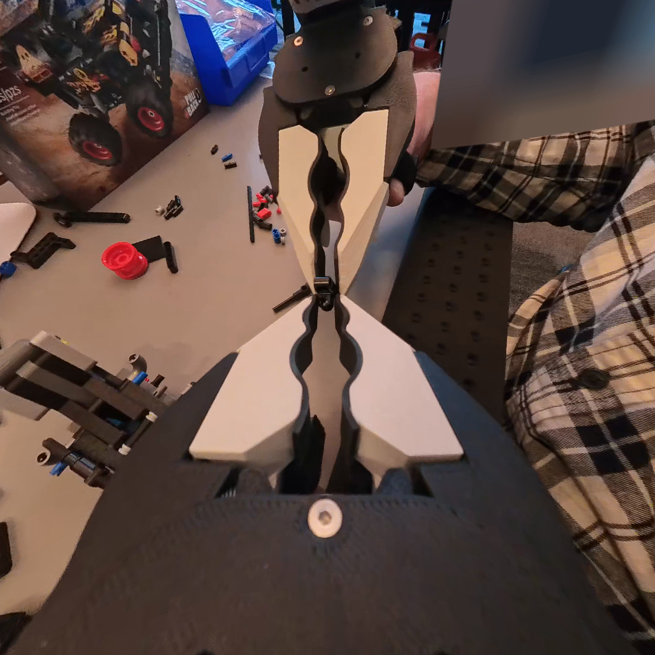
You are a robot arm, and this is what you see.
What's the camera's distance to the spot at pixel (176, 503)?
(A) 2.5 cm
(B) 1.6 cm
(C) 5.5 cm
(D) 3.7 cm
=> C
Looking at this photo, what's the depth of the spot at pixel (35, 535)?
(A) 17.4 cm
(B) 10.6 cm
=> A
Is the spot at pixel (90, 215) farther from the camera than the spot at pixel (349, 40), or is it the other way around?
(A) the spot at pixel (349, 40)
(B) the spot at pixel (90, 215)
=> B
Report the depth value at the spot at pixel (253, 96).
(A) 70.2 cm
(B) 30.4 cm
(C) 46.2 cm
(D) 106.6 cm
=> C
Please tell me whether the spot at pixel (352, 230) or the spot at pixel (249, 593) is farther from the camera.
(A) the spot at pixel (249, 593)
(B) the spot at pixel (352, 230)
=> B
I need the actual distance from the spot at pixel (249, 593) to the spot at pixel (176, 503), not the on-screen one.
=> 2.3 cm
